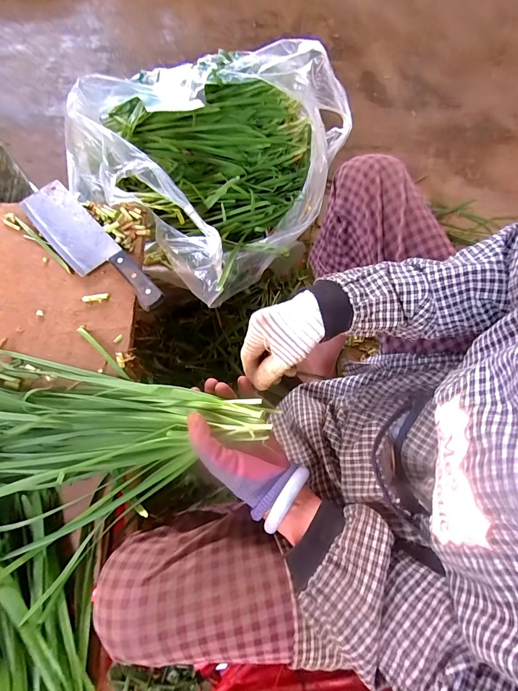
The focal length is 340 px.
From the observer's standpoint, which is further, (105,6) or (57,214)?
(105,6)

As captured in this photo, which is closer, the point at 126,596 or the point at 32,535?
the point at 126,596

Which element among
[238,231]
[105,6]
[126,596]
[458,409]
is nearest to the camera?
[458,409]

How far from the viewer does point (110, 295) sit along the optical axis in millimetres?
460

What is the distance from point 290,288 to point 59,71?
3.928 feet

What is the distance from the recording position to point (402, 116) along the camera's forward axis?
3.841ft

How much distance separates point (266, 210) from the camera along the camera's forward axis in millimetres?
642

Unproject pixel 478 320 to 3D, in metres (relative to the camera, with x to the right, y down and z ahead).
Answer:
(0.228, -0.026, 0.354)

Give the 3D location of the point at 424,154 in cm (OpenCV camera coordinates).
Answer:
(52.6, -61.0, 108.6)

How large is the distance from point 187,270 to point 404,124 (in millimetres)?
1075

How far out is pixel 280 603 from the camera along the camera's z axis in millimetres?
310

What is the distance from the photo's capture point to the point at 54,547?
0.354 m

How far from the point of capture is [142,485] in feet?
1.179

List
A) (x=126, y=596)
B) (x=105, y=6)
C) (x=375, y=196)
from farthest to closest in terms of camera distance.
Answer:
(x=105, y=6), (x=375, y=196), (x=126, y=596)

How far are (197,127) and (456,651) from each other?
797 mm

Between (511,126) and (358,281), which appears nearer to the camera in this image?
(358,281)

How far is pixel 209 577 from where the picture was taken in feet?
1.018

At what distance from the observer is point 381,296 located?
13.50 inches

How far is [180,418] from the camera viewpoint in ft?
1.201

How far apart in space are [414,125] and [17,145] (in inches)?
50.77

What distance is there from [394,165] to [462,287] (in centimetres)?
25.1

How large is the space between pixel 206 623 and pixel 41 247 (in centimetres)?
50.3

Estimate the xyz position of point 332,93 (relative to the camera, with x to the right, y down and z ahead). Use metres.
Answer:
(0.140, -0.479, 0.649)
